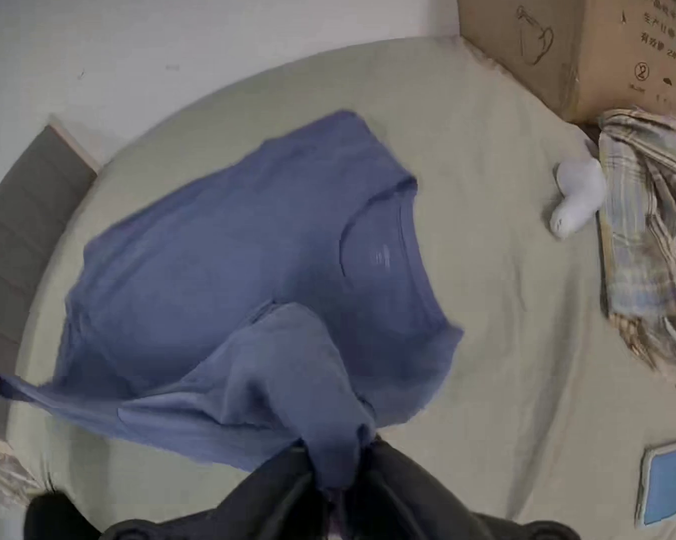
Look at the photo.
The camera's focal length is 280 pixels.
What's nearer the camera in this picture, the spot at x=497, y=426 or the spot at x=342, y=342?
The spot at x=497, y=426
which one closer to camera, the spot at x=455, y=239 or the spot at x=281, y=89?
The spot at x=455, y=239
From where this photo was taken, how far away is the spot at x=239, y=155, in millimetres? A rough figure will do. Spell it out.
Four hundred sixty-six millimetres
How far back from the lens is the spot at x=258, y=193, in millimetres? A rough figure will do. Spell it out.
Three hundred eighty-one millimetres
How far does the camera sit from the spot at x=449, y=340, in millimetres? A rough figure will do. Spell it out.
Two hundred seventeen millimetres
